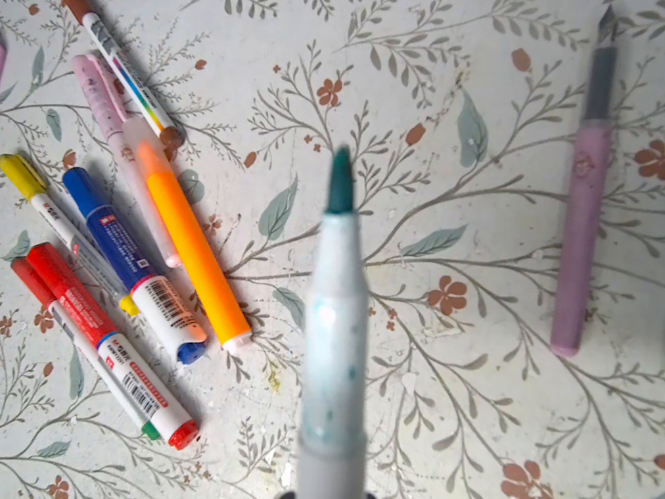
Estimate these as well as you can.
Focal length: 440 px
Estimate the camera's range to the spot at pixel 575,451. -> Depth: 0.167 metres.
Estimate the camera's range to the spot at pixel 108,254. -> Depth: 0.233 metres.
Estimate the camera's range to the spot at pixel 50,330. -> Depth: 0.269 metres.
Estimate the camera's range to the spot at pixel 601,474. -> Depth: 0.163 metres.
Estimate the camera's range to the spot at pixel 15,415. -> Depth: 0.275 metres.
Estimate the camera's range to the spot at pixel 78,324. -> Depth: 0.241 metres.
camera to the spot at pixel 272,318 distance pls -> It's roughly 0.217 metres from the lens.
